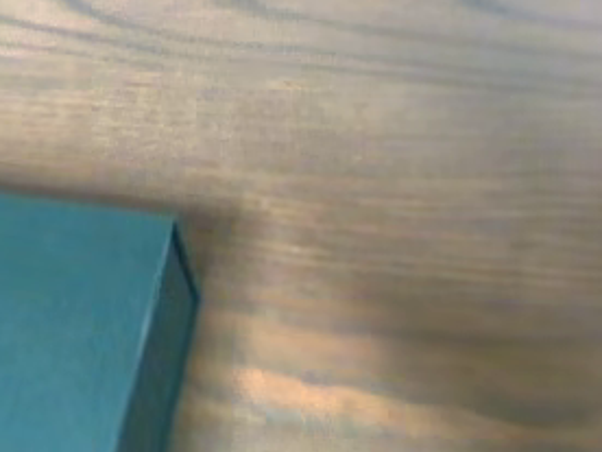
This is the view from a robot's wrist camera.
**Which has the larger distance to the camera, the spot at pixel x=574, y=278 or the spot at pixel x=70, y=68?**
That's the spot at pixel x=70, y=68.

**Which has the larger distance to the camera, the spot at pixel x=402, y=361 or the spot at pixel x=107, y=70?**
That's the spot at pixel x=107, y=70.

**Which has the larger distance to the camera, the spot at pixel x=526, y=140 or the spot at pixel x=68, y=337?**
That's the spot at pixel x=526, y=140.

